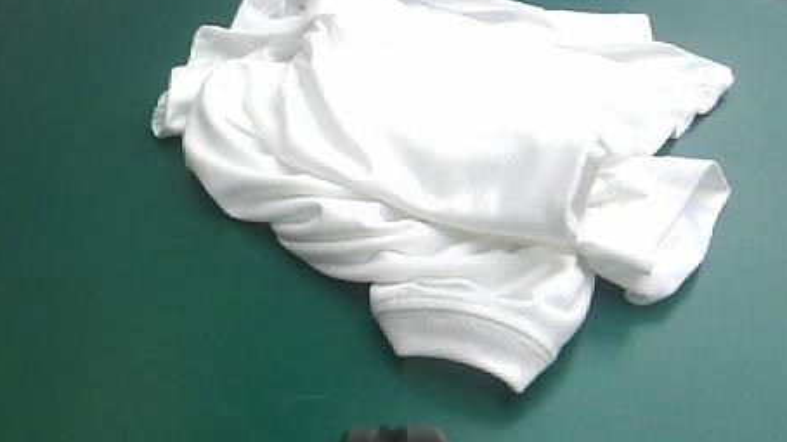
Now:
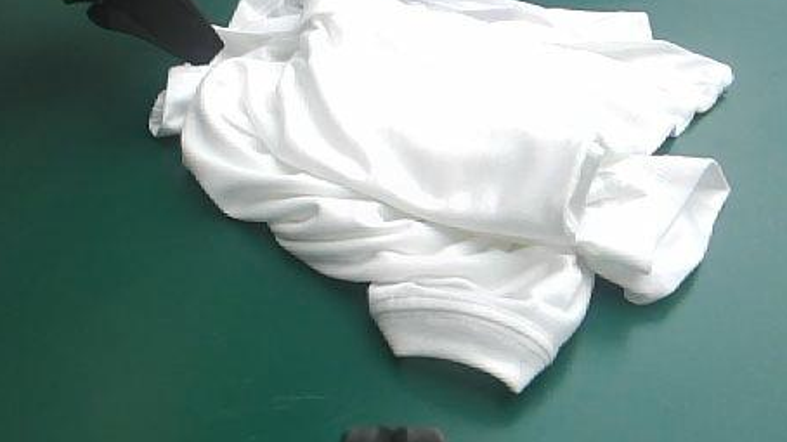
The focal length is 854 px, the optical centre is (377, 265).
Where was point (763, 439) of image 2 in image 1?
[763, 439]
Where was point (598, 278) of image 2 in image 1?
[599, 278]
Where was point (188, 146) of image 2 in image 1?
[190, 146]
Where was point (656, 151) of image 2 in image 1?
[656, 152]
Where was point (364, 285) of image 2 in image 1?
[366, 285]
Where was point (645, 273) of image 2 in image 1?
[646, 273]
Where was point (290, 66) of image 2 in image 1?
[292, 67]
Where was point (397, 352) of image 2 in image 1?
[399, 352]
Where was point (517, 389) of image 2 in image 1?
[518, 389]
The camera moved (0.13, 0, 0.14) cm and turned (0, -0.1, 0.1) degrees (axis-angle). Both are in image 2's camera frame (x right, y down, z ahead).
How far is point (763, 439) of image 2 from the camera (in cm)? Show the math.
In image 1: (763, 439)
Lens distortion: small
Corrected for the turn = (763, 439) rotated by (0, 0.1, -0.1) degrees = (765, 438)
Disparity in x = 765 − 763 = 2 px, too small to triangulate
Estimated depth ≈ 33.7 cm
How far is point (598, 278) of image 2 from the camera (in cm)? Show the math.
In image 1: (599, 278)
Lens distortion: small
Corrected for the turn = (599, 278) rotated by (0, 0.1, -0.1) degrees = (601, 278)
Disparity in x = 601 − 598 = 3 px, too small to triangulate
Estimated depth ≈ 40.8 cm
